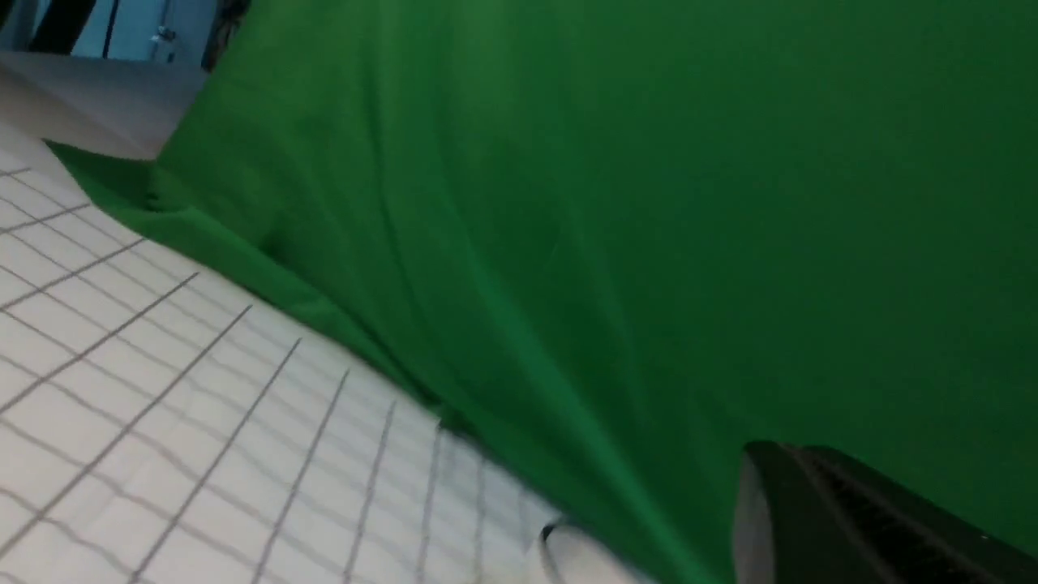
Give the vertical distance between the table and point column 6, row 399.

It's 0.0 cm up.

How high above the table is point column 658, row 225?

Its height is 25.1 cm.

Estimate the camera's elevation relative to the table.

It's 24.6 cm up.

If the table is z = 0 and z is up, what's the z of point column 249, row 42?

It's 16.8 cm up.

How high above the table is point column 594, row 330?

Its height is 13.9 cm.

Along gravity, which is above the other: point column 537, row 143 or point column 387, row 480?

It's point column 537, row 143.

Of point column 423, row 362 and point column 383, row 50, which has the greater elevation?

Point column 383, row 50 is higher.

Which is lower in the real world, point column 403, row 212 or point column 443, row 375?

Point column 443, row 375 is lower.

